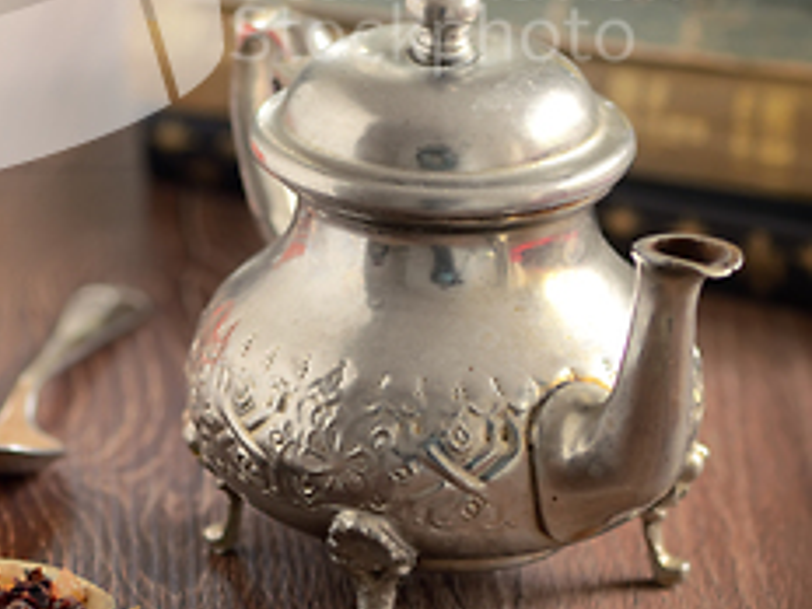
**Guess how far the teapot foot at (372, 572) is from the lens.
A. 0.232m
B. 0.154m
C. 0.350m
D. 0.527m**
D

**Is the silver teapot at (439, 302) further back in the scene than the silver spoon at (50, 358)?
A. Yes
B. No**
B

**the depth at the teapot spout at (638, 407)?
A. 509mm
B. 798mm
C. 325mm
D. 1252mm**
A

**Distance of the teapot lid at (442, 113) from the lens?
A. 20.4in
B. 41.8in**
A

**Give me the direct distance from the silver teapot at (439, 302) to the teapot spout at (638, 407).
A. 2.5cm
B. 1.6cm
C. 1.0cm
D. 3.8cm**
D

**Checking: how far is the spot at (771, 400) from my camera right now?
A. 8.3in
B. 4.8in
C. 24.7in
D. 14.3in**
C

